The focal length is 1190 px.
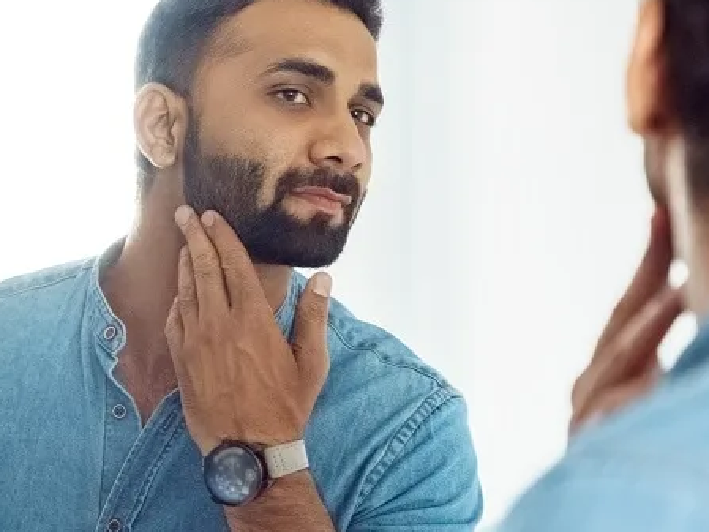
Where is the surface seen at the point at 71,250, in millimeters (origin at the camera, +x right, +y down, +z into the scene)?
(-388, -22, 1653)

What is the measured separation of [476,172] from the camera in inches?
65.6

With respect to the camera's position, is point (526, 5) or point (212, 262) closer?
point (212, 262)

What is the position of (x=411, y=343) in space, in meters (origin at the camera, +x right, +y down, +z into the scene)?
(0.08, 0.10, 1.59)

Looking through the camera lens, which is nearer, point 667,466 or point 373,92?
point 667,466

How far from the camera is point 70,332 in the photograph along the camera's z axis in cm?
114

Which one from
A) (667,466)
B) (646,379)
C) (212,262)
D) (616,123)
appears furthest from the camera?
(616,123)

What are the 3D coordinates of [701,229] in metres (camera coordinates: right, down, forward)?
(0.14, -0.01, 0.49)

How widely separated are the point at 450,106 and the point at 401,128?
0.26 feet

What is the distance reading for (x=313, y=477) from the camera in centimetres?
103

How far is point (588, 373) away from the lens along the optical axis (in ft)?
2.29

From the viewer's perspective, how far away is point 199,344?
102 cm

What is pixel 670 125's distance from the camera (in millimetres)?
510

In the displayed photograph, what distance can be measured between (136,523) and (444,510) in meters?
0.27

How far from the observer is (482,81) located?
1.66m

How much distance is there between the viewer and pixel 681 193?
50cm

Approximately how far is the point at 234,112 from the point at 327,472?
34cm

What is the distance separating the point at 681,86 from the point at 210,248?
622 millimetres

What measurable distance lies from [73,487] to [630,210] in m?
0.78

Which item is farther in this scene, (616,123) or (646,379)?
(616,123)

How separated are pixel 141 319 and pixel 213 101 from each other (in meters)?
0.21

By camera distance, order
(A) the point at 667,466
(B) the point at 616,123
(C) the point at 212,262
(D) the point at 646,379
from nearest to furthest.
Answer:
(A) the point at 667,466 → (D) the point at 646,379 → (C) the point at 212,262 → (B) the point at 616,123

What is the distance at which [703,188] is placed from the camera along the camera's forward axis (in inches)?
19.0
